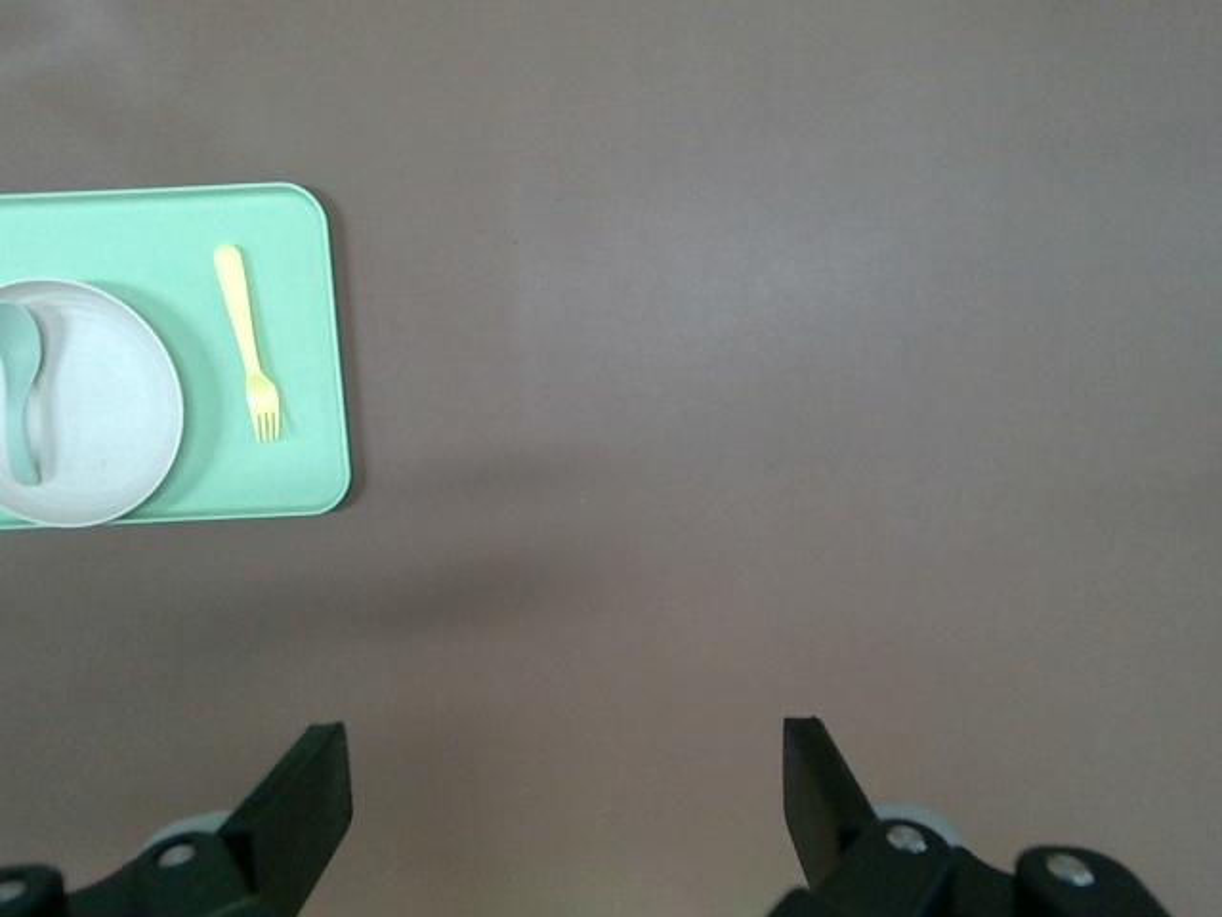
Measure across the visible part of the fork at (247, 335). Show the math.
Actual size ≈ 15.9 cm
Edge pixels: (227, 245), (272, 441)
Size in pixels = √((272 - 227)² + (441 - 245)²) = 201 px
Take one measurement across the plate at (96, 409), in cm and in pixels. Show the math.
Actual size ≈ 19.3 cm
Edge pixels: (92, 287), (92, 524)
Size in pixels = 524 - 287 = 237 px
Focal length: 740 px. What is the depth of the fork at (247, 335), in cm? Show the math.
Distance from the camera = focal length · actual size / size in pixels = 740 · 15.9 / 201 = 58.5 cm
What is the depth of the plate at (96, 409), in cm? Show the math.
Distance from the camera = focal length · actual size / size in pixels = 740 · 19.3 / 237 = 60.3 cm
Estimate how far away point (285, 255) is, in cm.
58.8
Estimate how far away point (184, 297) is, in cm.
59.2
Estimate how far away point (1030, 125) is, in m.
0.575
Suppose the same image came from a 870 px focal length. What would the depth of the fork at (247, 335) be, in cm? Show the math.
Distance from the camera = focal length · actual size / size in pixels = 870 · 15.9 / 201 = 68.8 cm
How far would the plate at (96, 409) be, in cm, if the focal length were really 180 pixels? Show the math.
Distance from the camera = focal length · actual size / size in pixels = 180 · 19.3 / 237 = 14.7 cm
